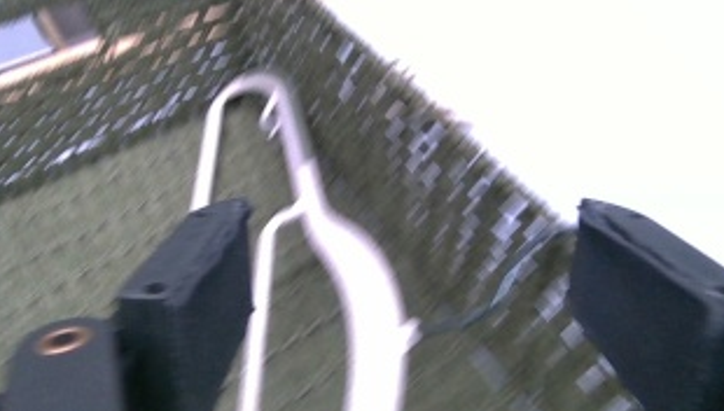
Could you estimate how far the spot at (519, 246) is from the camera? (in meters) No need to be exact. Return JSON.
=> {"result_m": 0.18}
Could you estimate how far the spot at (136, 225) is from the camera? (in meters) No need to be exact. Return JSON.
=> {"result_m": 0.29}
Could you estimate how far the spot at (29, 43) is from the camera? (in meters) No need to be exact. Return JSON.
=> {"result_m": 1.26}
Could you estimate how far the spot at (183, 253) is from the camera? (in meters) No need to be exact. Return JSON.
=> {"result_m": 0.08}
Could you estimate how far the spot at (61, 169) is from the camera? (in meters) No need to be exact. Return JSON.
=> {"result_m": 0.32}
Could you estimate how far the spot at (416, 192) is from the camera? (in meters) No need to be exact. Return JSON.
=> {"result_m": 0.22}
